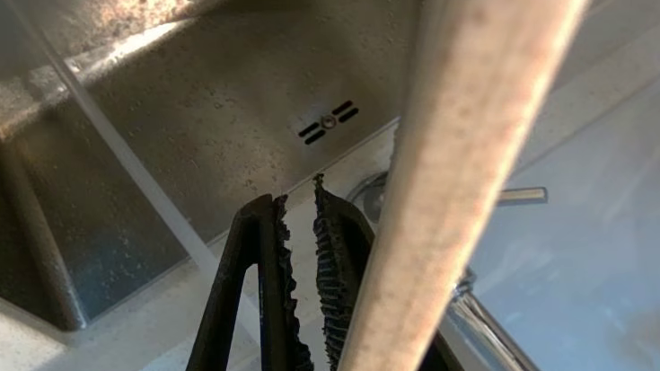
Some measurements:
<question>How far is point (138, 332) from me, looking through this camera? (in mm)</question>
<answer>Around 428 mm.</answer>
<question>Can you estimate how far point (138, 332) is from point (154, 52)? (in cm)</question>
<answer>Roughly 24.2 cm in a straight line.</answer>
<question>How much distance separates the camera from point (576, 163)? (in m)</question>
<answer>Approximately 0.542 m.</answer>
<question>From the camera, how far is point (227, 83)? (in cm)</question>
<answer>48.6 cm from the camera.</answer>
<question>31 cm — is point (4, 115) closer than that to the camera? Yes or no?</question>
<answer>No</answer>
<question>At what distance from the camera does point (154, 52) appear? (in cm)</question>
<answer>50.0 cm.</answer>
